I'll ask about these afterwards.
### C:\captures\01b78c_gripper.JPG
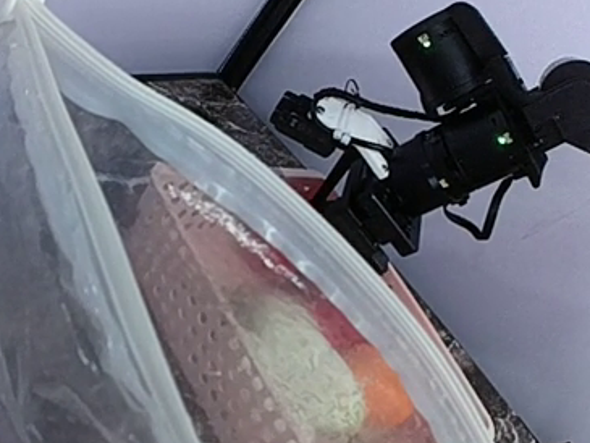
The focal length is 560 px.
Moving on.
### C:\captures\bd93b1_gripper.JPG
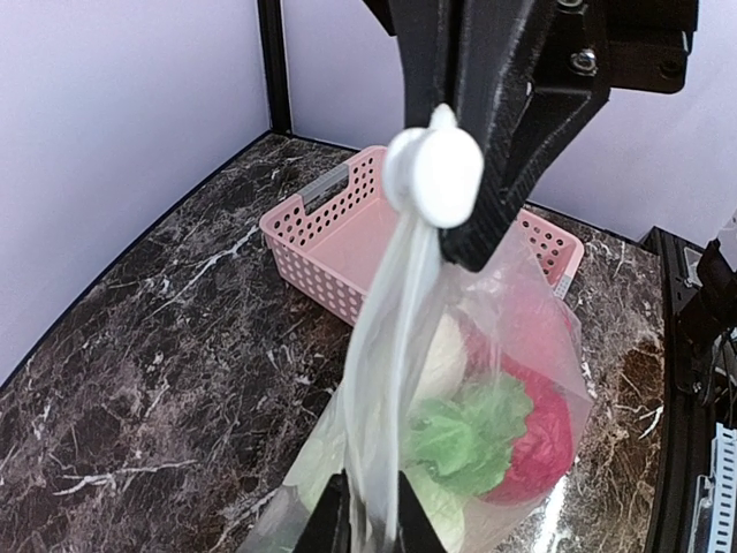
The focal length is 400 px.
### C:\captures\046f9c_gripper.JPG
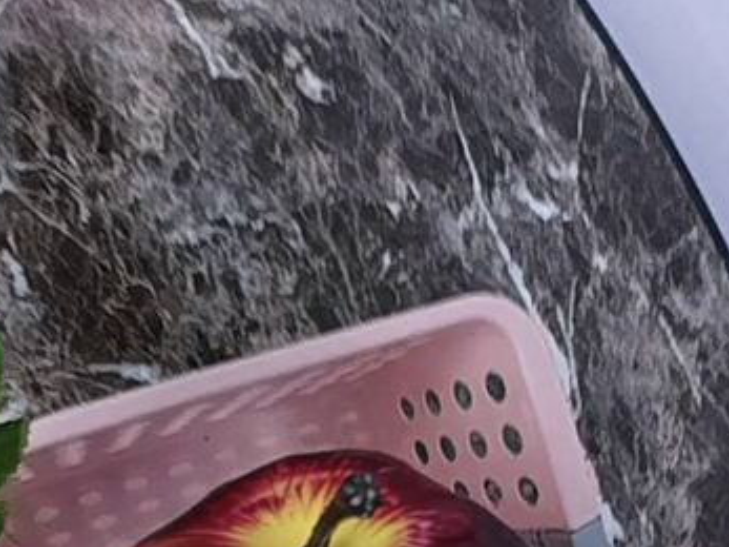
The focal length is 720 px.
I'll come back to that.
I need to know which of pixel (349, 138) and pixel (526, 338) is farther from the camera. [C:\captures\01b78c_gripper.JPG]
Pixel (526, 338)
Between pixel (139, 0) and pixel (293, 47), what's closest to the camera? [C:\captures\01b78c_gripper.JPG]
Pixel (139, 0)
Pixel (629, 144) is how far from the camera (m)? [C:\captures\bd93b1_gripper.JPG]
Approx. 0.473 meters
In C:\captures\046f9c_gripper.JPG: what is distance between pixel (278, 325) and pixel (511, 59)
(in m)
Approx. 0.170 meters
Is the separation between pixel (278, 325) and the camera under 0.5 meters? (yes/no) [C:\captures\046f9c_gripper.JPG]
Yes
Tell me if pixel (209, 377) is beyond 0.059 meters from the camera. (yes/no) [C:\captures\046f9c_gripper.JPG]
Yes
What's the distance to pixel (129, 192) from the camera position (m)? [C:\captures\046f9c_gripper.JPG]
Approx. 0.233 meters
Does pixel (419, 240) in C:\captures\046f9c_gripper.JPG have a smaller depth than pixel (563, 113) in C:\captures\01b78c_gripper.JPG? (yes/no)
Yes
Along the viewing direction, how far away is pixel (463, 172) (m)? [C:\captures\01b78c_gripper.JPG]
Approx. 0.388 meters
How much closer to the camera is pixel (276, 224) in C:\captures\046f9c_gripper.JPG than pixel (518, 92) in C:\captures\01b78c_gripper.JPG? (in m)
0.104 meters
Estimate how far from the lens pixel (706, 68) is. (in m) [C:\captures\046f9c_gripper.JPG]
Approx. 0.341 meters
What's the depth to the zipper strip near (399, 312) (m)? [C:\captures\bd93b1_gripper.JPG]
Approx. 0.071 meters
